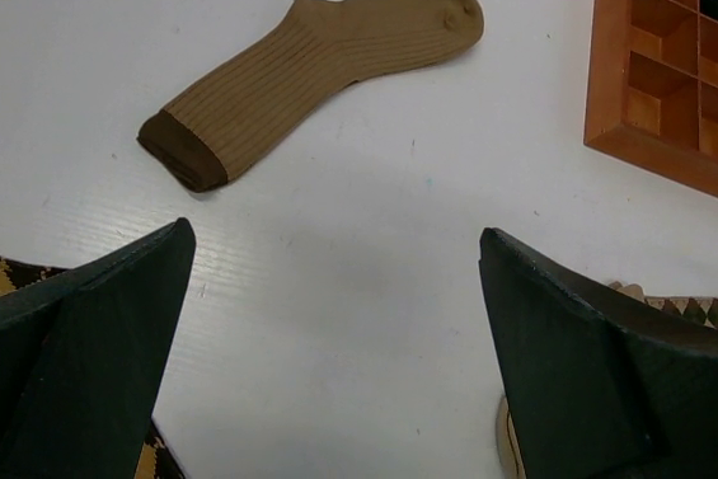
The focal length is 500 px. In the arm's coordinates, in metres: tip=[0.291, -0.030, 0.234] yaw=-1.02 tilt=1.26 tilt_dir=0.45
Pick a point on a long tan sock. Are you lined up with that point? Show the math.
Long tan sock: pixel (225, 122)
Going straight down, the gripper lands at: (253, 309)
Gap right in the picture: about -0.033 m
Gap up in the picture: about 0.134 m
Picture right, in the arm's axes = (cos(yaw), sin(yaw)) = (cos(-1.02), sin(-1.02)) = (0.523, -0.852)
Picture up, in the arm's axes = (-sin(yaw), cos(yaw)) = (0.852, 0.523)
Move = gap right * picture right + gap up * picture up = -0.033 * (0.523, -0.852) + 0.134 * (0.852, 0.523) = (0.097, 0.098) m
Target = tip + move = (0.291, -0.030) + (0.097, 0.098) = (0.388, 0.068) m
Length of the move = sqrt(0.097^2 + 0.098^2) = 0.138 m
Lined up (within 0.02 m)? 0.138 >= 0.02, so no
